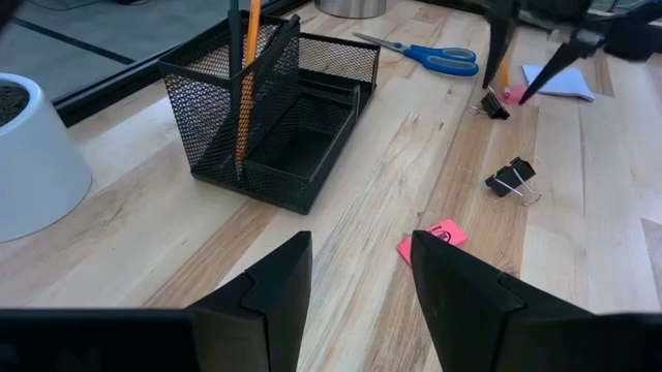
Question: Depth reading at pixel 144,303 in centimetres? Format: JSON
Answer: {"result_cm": 20.0}

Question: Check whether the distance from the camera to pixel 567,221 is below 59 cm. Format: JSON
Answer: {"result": true}

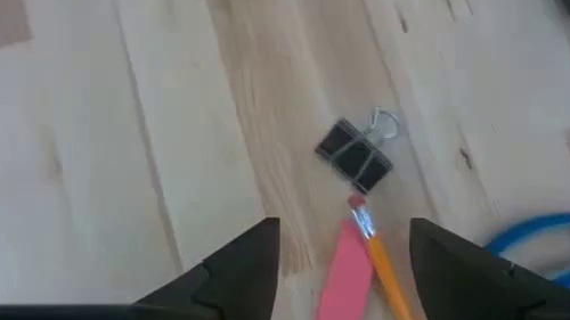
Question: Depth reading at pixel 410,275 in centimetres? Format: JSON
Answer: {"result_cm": 16.9}

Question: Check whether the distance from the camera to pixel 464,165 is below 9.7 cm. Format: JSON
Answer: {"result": false}

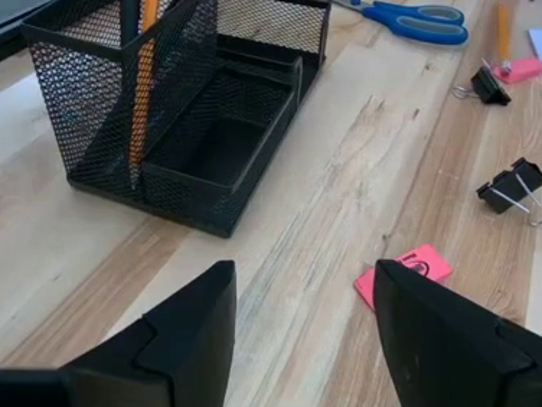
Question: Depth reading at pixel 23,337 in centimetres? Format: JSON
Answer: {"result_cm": 20.8}

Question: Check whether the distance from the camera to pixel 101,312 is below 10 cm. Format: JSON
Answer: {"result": false}

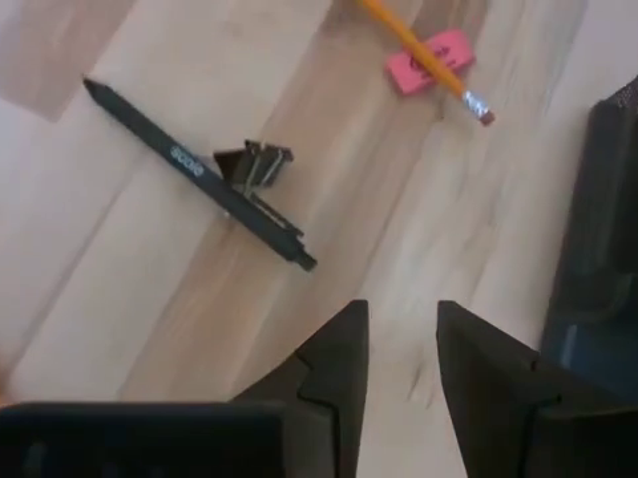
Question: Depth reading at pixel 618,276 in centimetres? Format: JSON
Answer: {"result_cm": 16.3}

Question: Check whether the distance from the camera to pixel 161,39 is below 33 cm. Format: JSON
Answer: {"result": true}

